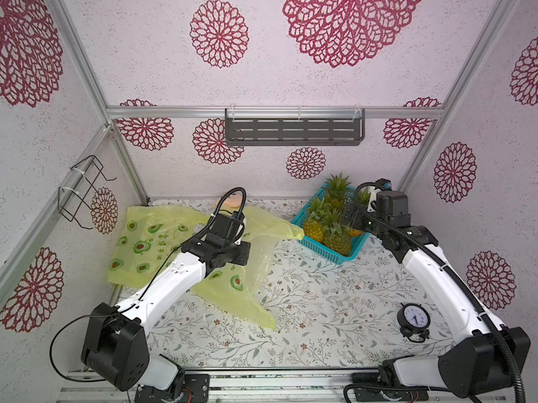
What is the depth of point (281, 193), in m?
1.265
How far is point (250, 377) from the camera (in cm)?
78.7
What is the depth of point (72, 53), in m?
0.781
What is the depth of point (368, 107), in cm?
94.3
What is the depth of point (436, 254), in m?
0.518
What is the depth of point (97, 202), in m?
0.934
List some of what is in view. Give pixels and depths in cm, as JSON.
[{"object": "small black alarm clock", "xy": [412, 319], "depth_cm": 85.8}]
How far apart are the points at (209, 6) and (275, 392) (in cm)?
108.5
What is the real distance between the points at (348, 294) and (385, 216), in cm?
44.0
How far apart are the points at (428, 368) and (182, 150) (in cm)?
103.7
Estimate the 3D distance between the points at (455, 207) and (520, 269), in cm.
30.0
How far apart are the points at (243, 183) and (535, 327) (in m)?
1.041
